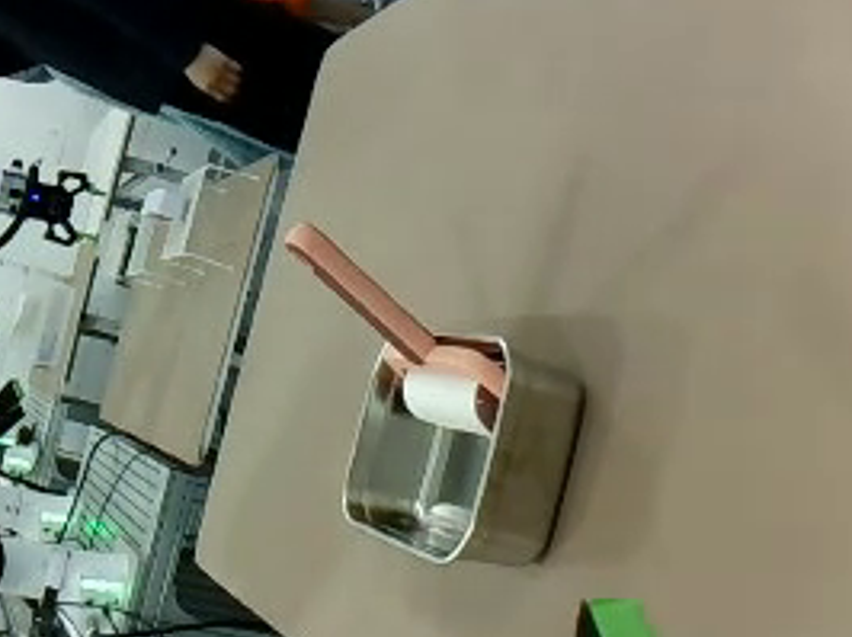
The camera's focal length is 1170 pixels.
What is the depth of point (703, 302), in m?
0.54
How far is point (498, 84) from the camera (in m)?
0.83
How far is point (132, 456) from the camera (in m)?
2.46
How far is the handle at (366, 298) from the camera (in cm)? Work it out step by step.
True span ≈ 10.6 cm
Opposite edges: (293, 232), (429, 354)
Apparent span = √((429 - 293)² + (354 - 232)²) = 183 px
Depth = focal length · true span / apparent span = 1170 · 10.6 / 183 = 67.8 cm
